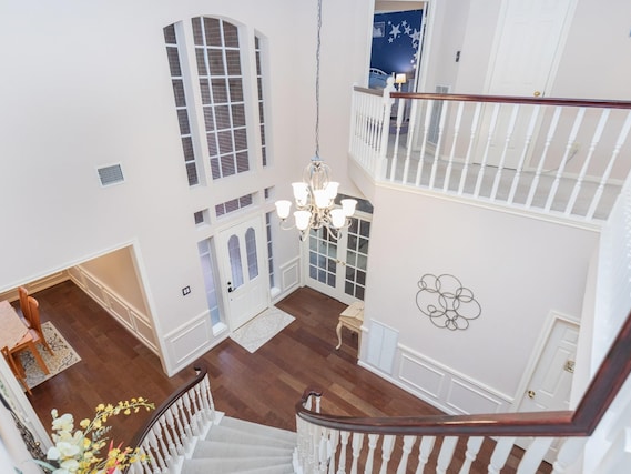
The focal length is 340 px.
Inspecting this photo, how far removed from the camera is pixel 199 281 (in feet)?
15.8

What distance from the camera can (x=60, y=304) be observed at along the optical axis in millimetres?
6193

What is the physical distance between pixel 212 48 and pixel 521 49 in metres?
3.71

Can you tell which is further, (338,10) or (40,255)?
(338,10)

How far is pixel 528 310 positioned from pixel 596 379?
280cm

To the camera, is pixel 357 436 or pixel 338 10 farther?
pixel 338 10

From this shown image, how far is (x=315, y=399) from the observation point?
2959 mm

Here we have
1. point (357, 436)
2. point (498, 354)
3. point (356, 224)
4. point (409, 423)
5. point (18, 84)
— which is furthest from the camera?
point (356, 224)

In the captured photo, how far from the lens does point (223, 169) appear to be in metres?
4.79

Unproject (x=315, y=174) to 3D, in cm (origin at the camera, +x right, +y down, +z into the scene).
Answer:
(0, -53, 289)

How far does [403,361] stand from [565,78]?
3905 mm

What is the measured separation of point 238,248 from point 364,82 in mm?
3114

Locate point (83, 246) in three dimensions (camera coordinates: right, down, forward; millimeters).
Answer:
(-2404, 103, 3459)

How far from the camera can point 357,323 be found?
202 inches

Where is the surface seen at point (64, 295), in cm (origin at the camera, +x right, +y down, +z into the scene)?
(-483, 113, 642)

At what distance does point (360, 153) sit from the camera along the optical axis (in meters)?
4.45

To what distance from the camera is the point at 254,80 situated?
4.65 m

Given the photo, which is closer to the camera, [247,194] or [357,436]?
[357,436]

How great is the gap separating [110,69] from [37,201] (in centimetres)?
141

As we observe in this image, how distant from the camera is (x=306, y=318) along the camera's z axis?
6.05m

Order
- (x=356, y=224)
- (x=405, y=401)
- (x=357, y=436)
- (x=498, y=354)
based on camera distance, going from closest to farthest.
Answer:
1. (x=357, y=436)
2. (x=498, y=354)
3. (x=405, y=401)
4. (x=356, y=224)

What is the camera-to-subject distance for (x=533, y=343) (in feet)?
11.4

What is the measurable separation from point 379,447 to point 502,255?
2.47 metres
